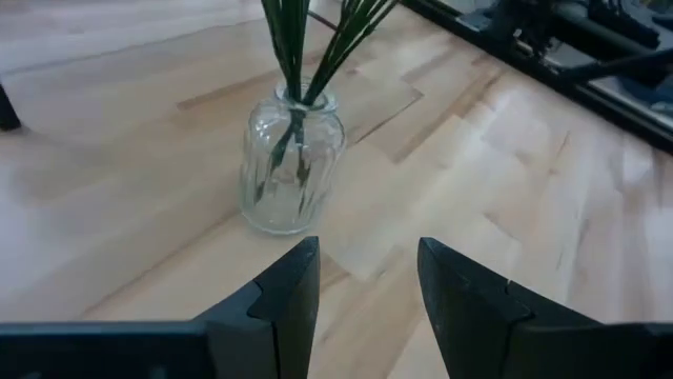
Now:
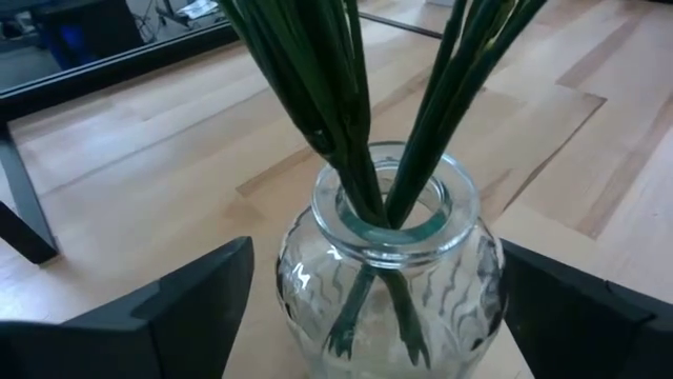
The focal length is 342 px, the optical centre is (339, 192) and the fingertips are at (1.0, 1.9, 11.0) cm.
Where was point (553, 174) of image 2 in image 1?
[385, 130]
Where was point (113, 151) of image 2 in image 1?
[46, 53]
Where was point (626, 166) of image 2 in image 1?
[421, 133]
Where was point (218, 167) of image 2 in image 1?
[157, 86]
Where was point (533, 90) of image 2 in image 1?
[386, 79]
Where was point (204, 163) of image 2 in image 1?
[144, 81]
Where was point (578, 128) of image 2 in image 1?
[404, 108]
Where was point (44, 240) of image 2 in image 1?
[13, 111]
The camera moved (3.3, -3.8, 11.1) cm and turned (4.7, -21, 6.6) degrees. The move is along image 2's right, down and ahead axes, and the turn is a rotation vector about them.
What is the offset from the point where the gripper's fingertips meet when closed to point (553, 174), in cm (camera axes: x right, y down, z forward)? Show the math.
Match in image 1: (385, 130)
Lens distortion: small, but the parallax is too slight for a reliable depth
Depth by eye ≈ 21.2 cm
Right of the camera ≈ 13.4 cm
Down from the camera ≈ -1.2 cm
Offset = (right, down, depth) - fingertips = (13.4, -1.2, 21.2) - (1.0, 1.9, 11.0) = (12.4, -3.1, 10.2) cm
Would the fingertips close on that exact spot? no
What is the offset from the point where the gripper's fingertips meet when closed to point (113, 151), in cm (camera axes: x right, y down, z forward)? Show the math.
Match in image 1: (46, 53)
Lens distortion: small
With the camera's turn undone = (46, 53) rotated by (-4.7, 21, -6.6) degrees = (212, 129)
Disparity in x = 212 - 113 = 99 px
Pixels from centre = 212 - 339 = -127 px
Depth = (focal length * move right - pixels from centre * move ahead) / disparity = (342 * 3.3 - (-127) * 11.1) / 99 = (1128.6 - (-1409.7)) / 99 = 2538.3 / 99 = 25.6 cm
Right of the camera ≈ -17.1 cm
Down from the camera ≈ -3.2 cm
Offset = (right, down, depth) - fingertips = (-17.1, -3.2, 25.6) - (1.0, 1.9, 11.0) = (-18.1, -5.1, 14.6) cm
Would the fingertips close on that exact spot? no
